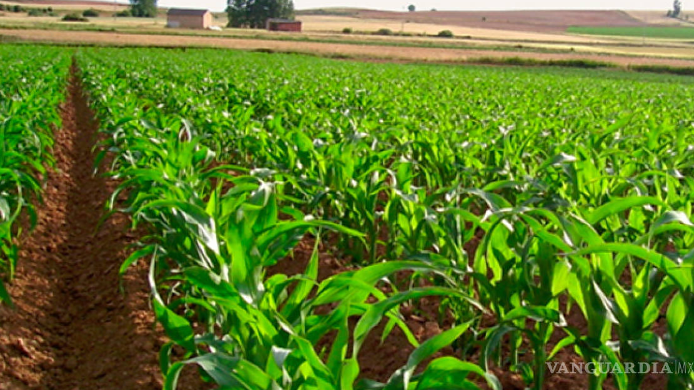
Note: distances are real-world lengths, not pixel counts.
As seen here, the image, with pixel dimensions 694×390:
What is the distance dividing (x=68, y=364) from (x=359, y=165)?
215cm

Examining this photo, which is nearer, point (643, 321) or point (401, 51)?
point (643, 321)

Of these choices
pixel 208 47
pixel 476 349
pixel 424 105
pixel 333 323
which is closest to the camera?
pixel 333 323

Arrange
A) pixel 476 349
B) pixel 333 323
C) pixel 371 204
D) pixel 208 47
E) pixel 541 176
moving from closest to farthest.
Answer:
pixel 333 323 → pixel 476 349 → pixel 371 204 → pixel 541 176 → pixel 208 47

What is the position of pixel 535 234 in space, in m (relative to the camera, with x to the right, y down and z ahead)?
(0.65, 0.14, 2.36)

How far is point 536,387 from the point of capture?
2.59 meters

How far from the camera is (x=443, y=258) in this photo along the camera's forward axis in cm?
272

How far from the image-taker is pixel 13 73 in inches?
530

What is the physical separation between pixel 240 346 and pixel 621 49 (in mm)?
74609

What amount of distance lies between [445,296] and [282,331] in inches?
61.6

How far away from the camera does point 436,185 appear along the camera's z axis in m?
6.34

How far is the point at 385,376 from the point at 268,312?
1215 mm

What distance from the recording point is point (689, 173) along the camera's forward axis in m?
6.32

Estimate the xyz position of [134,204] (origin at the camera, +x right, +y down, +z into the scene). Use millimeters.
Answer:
(-1185, 52, 3785)

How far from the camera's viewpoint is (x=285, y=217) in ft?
18.2

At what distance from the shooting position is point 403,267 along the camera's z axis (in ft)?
6.52

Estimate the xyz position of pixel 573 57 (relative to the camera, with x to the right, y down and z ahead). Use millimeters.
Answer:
(16599, -10061, 49496)

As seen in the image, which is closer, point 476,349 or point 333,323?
point 333,323

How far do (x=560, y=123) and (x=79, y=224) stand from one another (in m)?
5.17

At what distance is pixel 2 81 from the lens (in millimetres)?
11770

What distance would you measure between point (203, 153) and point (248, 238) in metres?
2.34

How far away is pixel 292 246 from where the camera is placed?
2.94m
